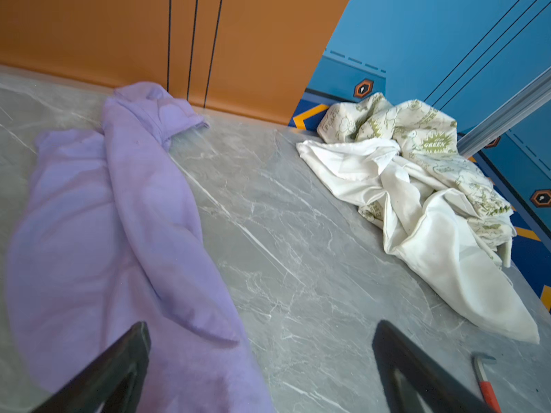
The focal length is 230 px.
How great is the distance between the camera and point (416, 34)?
45.9 cm

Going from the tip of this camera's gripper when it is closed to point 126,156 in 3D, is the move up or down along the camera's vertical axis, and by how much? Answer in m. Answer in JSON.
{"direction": "up", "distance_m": 0.110}

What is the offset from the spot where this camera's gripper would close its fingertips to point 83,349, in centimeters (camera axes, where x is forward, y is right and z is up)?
(12.3, -18.1, -8.0)

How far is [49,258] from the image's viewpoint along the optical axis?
0.233 meters

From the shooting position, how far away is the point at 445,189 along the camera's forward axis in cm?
43.0

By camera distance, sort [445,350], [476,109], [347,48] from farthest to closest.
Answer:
[476,109], [347,48], [445,350]

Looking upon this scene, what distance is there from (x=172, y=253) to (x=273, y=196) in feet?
0.637

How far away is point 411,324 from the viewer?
38.1 cm

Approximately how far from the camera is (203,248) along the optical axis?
0.948 ft

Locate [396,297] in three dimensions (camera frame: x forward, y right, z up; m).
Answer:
(0.397, 0.199, -0.141)

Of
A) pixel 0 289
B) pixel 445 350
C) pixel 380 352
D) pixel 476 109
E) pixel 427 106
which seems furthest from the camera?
pixel 476 109

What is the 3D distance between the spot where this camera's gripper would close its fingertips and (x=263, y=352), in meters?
0.213

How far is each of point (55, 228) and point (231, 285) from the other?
20.5cm

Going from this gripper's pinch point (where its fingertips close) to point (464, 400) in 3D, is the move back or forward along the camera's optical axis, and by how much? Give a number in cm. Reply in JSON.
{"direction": "back", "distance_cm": 3.2}

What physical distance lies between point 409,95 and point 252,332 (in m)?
0.606

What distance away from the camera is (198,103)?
1.567ft

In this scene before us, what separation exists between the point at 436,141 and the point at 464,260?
0.237 m

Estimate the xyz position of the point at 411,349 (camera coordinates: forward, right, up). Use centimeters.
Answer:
(8.0, 4.5, -4.4)

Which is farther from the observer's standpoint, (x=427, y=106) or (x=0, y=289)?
(x=427, y=106)

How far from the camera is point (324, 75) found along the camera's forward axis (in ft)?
1.598

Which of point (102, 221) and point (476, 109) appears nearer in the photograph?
point (102, 221)

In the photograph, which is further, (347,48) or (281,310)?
(347,48)

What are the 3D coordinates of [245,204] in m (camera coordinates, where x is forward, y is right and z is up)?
(0.375, -0.050, 0.003)

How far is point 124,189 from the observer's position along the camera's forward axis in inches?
10.68

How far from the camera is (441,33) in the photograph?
1.533 feet

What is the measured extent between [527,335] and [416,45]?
501mm

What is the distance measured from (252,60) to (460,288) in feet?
1.664
